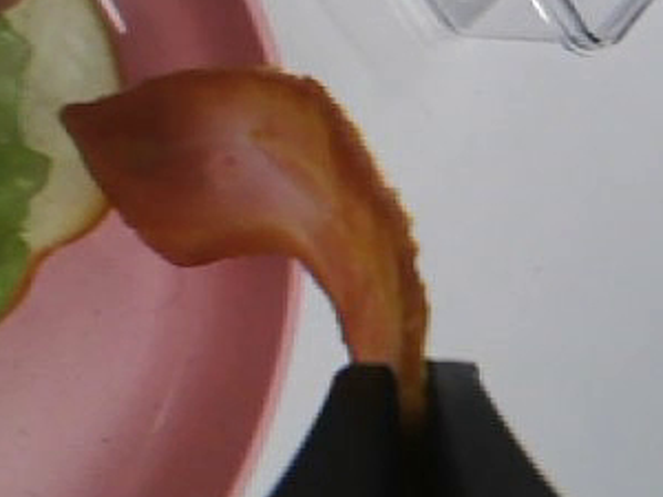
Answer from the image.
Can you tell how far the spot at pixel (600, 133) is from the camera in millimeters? 312 mm.
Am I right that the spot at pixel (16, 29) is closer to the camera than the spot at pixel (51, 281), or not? Yes.
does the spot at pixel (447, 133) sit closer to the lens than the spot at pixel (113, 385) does No.
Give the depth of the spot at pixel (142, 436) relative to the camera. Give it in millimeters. 231 mm.
